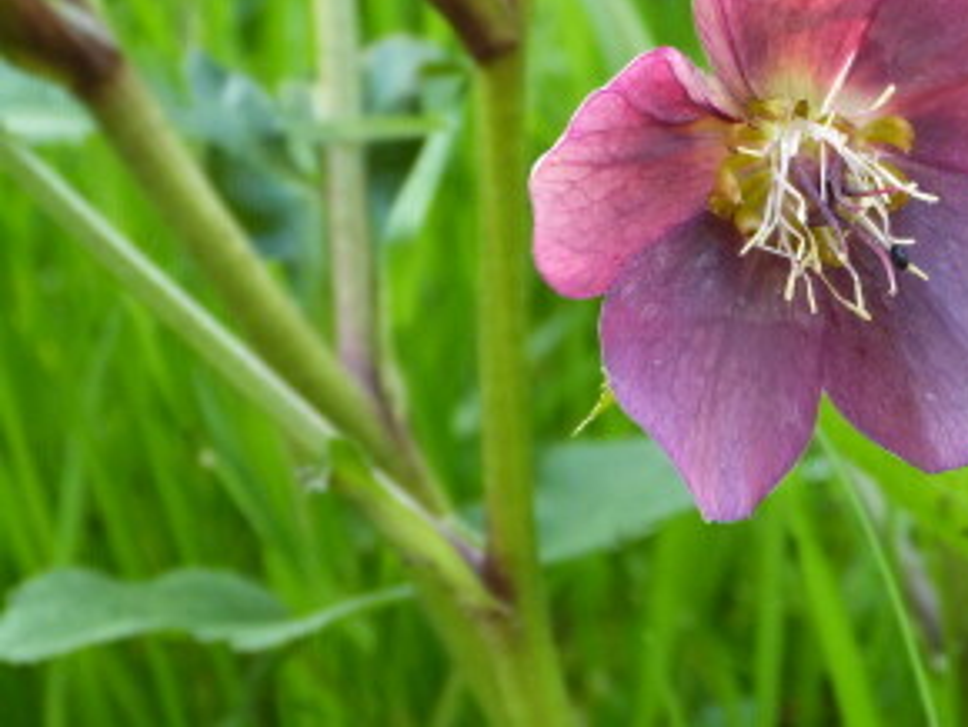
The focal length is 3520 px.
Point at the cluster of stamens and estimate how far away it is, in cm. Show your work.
Location: (819, 198)
Edges: (749, 108), (896, 291)
Size in the image = √((896 - 749)² + (291 - 108)²) = 235 px
Actual size ≈ 2.4 cm
Distance from the camera = focal length × actual size / size in the image = 3520 × 2.4 / 235 = 35.9 cm
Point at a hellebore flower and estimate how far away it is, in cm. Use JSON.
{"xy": [852, 191], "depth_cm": 36.7}
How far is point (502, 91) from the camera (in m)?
0.392
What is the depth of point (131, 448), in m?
0.530
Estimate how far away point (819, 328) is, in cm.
36.2
